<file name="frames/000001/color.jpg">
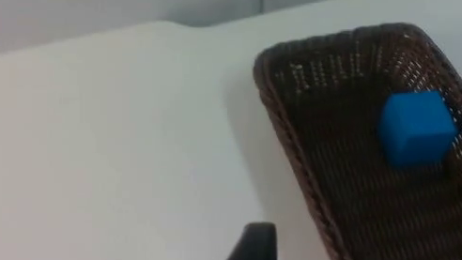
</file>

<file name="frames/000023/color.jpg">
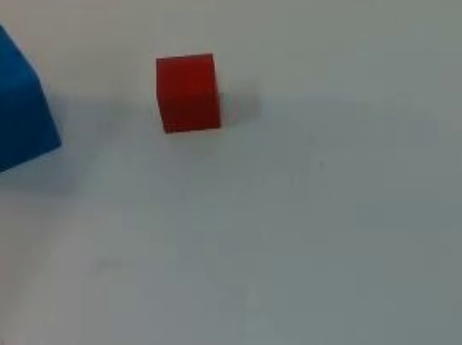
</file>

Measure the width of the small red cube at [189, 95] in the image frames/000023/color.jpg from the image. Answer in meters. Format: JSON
{"result_m": 0.031}
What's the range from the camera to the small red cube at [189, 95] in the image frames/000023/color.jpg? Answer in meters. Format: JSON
{"result_m": 0.531}
